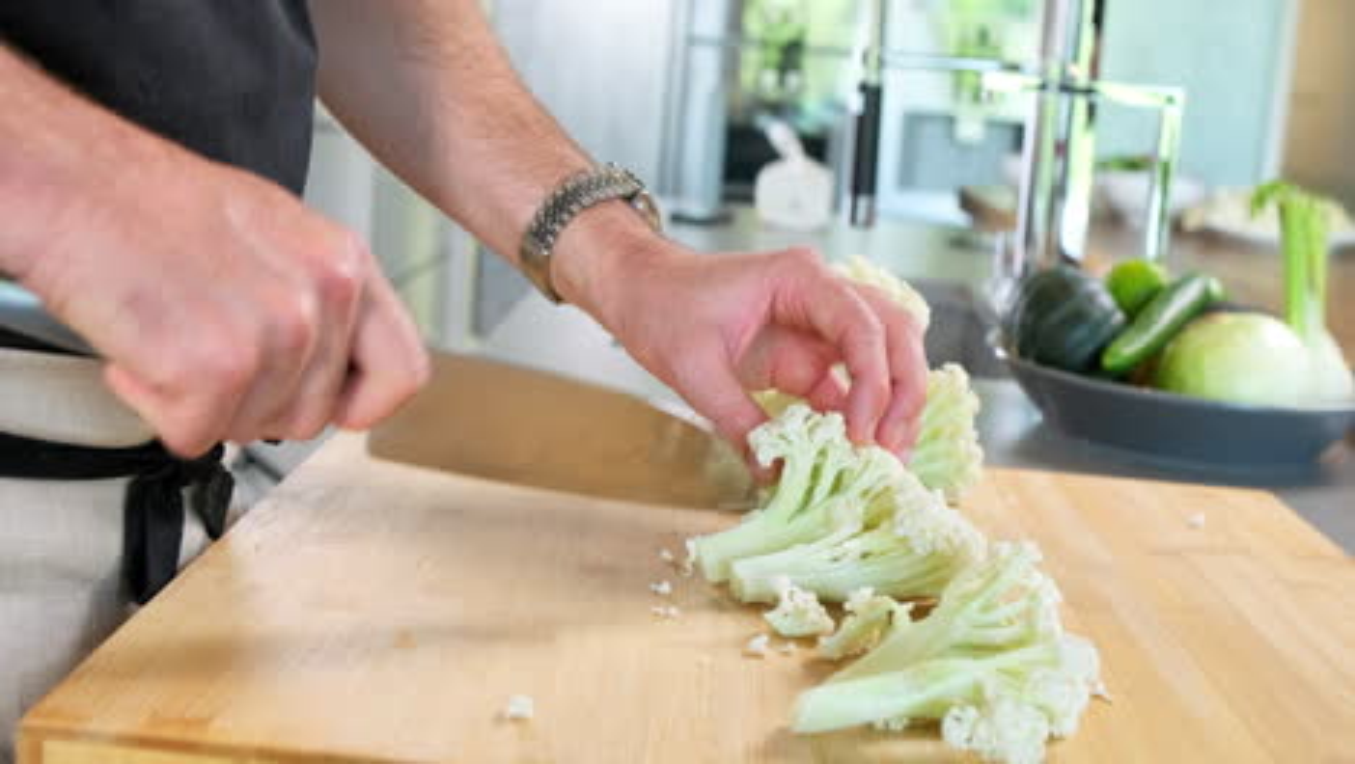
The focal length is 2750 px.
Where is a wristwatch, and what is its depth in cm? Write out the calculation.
Location: (574, 206)
Edges: (519, 261), (632, 175)
Span in pixels = sqrt((632 - 519)^2 + (261 - 175)^2) = 142 px
Actual span: about 7.1 cm
Depth = focal length * actual span / span in pixels = 2750 * 7.1 / 142 = 137.5 cm
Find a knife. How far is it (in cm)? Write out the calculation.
Location: (560, 438)
Edges: (377, 426), (751, 478)
Span in pixels = sqrt((751 - 377)^2 + (478 - 426)^2) = 378 px
Actual span: about 20.4 cm
Depth = focal length * actual span / span in pixels = 2750 * 20.4 / 378 = 148.4 cm
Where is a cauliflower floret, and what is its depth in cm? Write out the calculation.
Location: (864, 623)
Edges: (823, 655), (893, 600)
Span in pixels = sqrt((893 - 823)^2 + (655 - 600)^2) = 89 px
Actual span: about 3.8 cm
Depth = focal length * actual span / span in pixels = 2750 * 3.8 / 89 = 117.4 cm
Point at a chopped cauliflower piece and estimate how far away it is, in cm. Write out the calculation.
Location: (948, 435)
Edges: (948, 499), (951, 366)
Span in pixels = sqrt((951 - 948)^2 + (499 - 366)^2) = 133 px
Actual span: about 6.8 cm
Depth = focal length * actual span / span in pixels = 2750 * 6.8 / 133 = 140.6 cm
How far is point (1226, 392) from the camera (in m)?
1.670
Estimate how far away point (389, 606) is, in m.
1.202
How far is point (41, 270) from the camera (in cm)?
97.8
